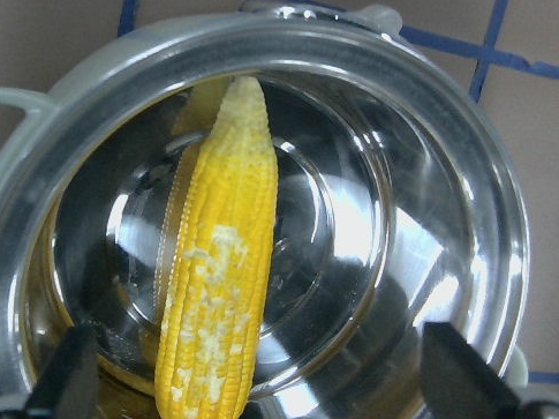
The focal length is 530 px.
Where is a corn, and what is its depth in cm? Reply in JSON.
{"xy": [216, 296], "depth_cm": 25.3}
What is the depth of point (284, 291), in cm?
32.8
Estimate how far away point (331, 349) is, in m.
0.314
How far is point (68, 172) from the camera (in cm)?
19.6
